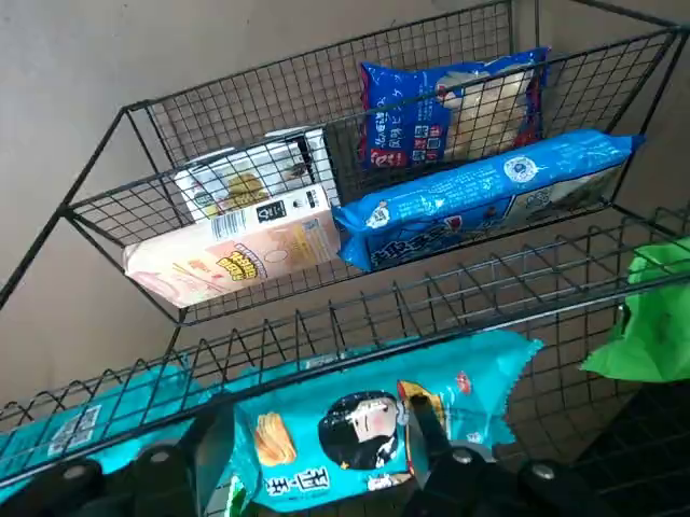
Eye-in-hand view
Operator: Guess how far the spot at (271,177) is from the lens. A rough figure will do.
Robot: I'd say 42 cm.
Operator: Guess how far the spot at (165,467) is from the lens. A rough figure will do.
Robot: I'd say 10 cm.
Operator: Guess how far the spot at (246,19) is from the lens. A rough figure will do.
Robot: I'd say 41 cm.
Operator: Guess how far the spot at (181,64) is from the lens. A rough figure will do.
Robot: I'd say 42 cm.
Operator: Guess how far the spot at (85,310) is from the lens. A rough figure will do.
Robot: I'd say 53 cm.
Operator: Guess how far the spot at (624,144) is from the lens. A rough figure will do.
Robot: I'd say 30 cm.
